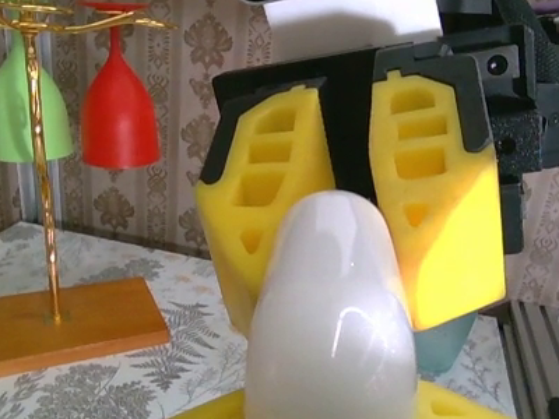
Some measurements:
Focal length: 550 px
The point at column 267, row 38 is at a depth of 0.714 metres.
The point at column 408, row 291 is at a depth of 0.091 metres.
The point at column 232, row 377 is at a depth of 0.560 metres.
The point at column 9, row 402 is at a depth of 0.508 metres.
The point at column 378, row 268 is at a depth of 0.070 metres.
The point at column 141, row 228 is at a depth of 0.869 metres.
